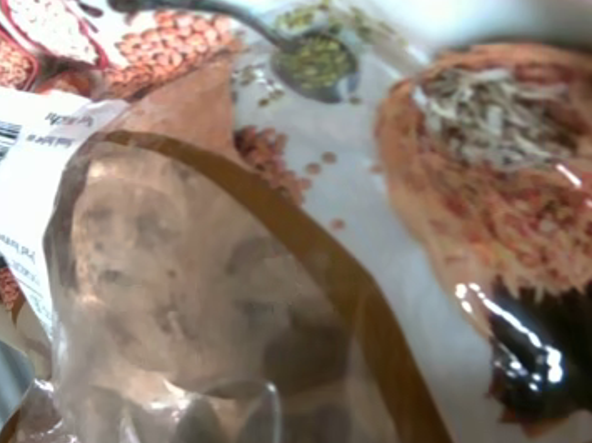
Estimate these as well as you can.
How far is pixel (19, 65) from pixel (64, 99) in mm?
=> Taking depth into account, pixel (19, 65) and pixel (64, 99) are 13 millimeters apart.
Please tell me the depth of pixel (5, 125) as seen from the camera. I need it in mm.
=> The scene depth at pixel (5, 125) is 128 millimeters.
Kindly provide the distance between pixel (74, 72) and pixel (97, 80). I need it in mm.
=> Measured in 3D, the distance from pixel (74, 72) to pixel (97, 80) is 6 millimeters.
